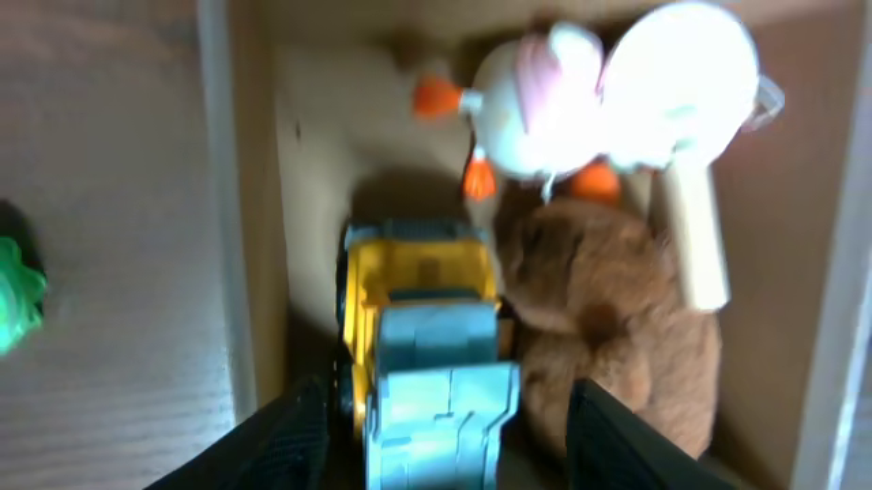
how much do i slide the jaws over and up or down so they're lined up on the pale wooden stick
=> 8.6 cm to the right and 0.9 cm up should do it.
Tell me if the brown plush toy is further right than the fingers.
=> yes
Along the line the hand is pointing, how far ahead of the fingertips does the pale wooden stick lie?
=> The pale wooden stick: 6.3 cm.
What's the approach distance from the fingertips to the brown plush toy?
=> Still 5.1 cm.
